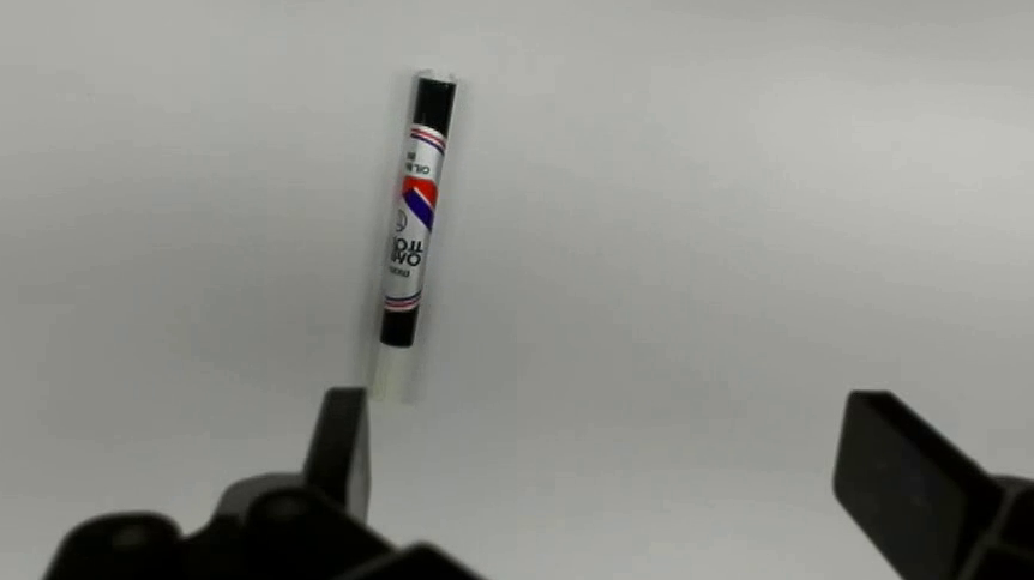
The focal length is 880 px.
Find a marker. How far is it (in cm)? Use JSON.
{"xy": [406, 258], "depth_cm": 38.0}
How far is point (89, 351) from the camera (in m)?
0.38
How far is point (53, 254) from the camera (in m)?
0.36
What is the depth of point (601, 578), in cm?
45.7
